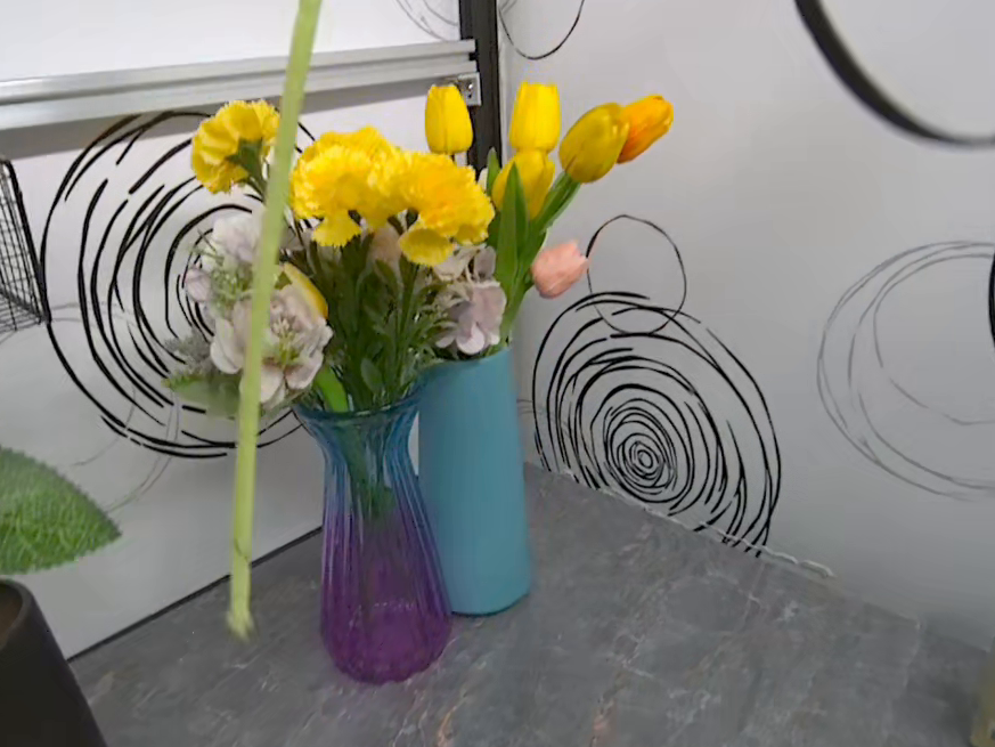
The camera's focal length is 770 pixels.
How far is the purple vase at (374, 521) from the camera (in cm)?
59.4
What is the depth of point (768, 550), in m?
0.762
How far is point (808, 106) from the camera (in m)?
0.611
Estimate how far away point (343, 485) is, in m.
0.557
